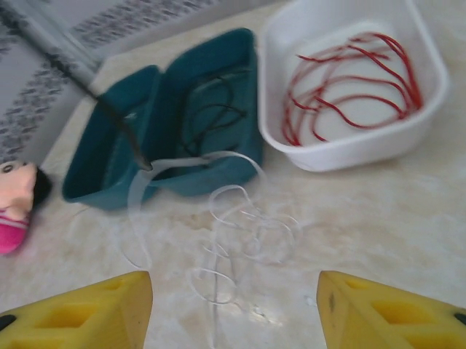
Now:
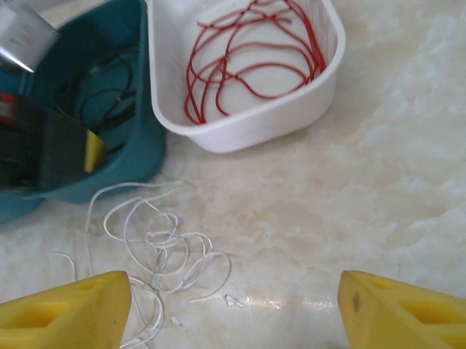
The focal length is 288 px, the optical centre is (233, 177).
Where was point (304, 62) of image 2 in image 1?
[400, 98]
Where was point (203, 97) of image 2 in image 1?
[300, 121]
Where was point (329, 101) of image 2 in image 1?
[423, 135]
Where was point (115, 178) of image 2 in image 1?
[220, 182]
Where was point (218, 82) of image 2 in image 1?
[315, 109]
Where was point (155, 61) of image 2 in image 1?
[265, 88]
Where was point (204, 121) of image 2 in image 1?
[300, 143]
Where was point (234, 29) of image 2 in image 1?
[332, 63]
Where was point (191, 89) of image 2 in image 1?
[289, 112]
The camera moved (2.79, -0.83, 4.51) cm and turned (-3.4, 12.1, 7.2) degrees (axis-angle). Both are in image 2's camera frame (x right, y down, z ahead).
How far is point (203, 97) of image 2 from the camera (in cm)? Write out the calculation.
Same point in image 1: (300, 121)
Lens distortion: small
Corrected for the turn = (300, 121) rotated by (3.4, -12.1, -7.2) degrees = (230, 100)
Parallax in x = 230 - 203 = 27 px
Pixels from centre = 230 - 233 = -3 px
Depth = (focal length · move right - pixels from centre · move ahead) / parallax = (288 · 2.79 - (-3) · 4.51) / 27 = (803.52 - (-13.53)) / 27 = 817.05 / 27 = 30.3 cm
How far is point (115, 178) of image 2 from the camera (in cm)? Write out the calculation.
Same point in image 1: (220, 182)
Lens distortion: small
Corrected for the turn = (220, 182) rotated by (3.4, -12.1, -7.2) degrees = (157, 170)
Parallax in x = 157 - 115 = 42 px
Pixels from centre = 157 - 233 = -76 px
Depth = (focal length · move right - pixels from centre · move ahead) / parallax = (288 · 2.79 - (-76) · 4.51) / 42 = (803.52 - (-342.76)) / 42 = 1146.28 / 42 = 27.3 cm
